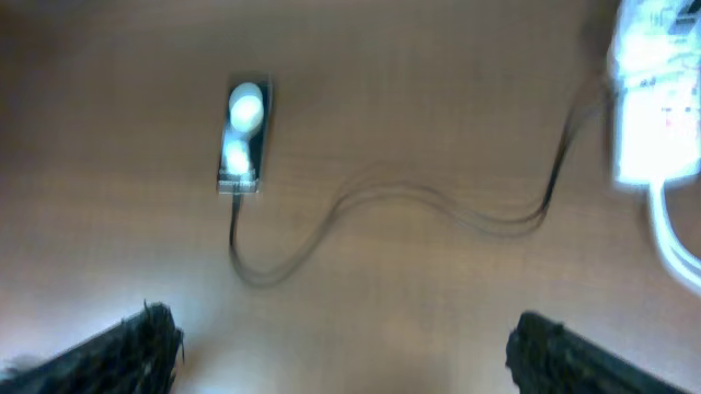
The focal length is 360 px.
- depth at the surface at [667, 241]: 34.5 centimetres
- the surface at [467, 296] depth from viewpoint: 39.1 centimetres
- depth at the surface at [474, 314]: 38.6 centimetres
